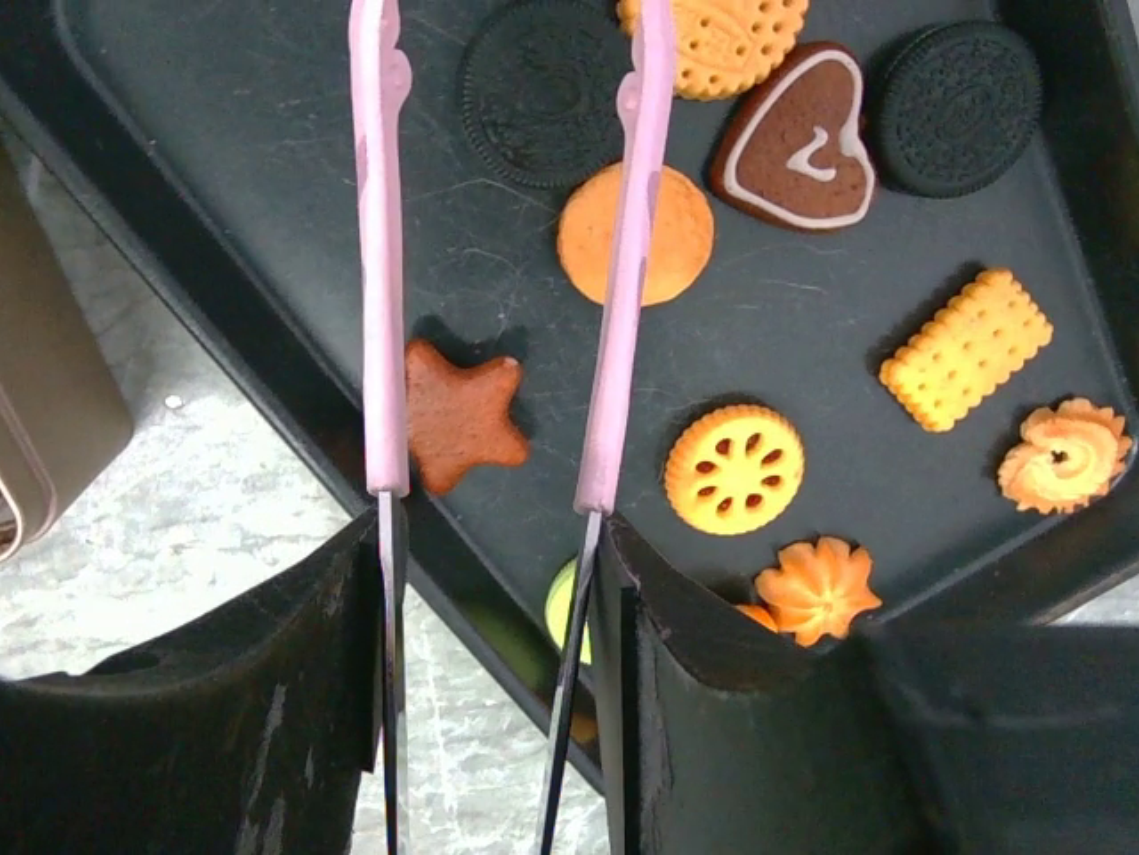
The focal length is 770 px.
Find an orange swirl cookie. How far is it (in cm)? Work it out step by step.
Position in the image: (1065, 464)
Edges: (1039, 511), (1094, 407)
Size in pixels = sqrt((1094 - 1039)^2 + (511 - 407)^2) = 118 px
True size ≈ 3.9 cm
Distance from the camera = focal length * true size / size in pixels = 770 * 3.9 / 118 = 25.4 cm
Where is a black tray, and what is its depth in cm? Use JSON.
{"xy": [175, 98], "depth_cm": 20.0}
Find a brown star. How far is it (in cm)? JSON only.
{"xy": [463, 431], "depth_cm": 22.8}
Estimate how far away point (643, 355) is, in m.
0.239
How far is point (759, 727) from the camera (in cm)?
4.6
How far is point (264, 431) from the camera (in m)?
0.237
